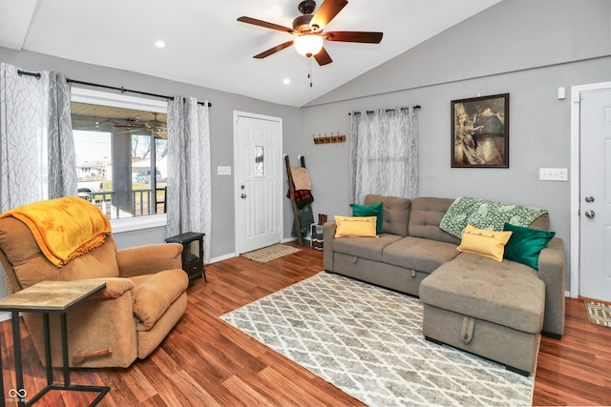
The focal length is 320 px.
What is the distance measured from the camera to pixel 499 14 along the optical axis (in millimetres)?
3357

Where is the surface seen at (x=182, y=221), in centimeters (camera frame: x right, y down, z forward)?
(-151, 22, 389)

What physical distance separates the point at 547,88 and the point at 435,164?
1.31 metres

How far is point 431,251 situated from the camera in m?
3.13

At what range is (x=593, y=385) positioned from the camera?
1.90m

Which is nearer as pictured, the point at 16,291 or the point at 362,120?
the point at 16,291

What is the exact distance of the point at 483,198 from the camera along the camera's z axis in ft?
12.0

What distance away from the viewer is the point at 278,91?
185 inches

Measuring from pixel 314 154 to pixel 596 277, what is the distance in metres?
3.83

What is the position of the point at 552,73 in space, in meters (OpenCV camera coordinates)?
(2.45, -1.29, 3.14)

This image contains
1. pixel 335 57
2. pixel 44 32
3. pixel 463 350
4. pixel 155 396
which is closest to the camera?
pixel 155 396

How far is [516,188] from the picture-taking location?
342 cm

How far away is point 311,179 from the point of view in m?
5.42

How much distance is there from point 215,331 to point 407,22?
365 cm

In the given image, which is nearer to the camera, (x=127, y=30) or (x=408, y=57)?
(x=127, y=30)

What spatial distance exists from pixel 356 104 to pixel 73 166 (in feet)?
11.8

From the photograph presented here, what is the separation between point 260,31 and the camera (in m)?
3.23

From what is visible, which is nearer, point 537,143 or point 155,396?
point 155,396

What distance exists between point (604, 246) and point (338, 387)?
293 centimetres

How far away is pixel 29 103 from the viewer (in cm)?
280

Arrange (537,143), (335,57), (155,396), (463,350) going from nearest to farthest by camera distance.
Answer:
1. (155,396)
2. (463,350)
3. (537,143)
4. (335,57)

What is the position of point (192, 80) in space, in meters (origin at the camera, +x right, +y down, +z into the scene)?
(-1.41, -1.53, 3.94)

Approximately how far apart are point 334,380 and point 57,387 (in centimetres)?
164
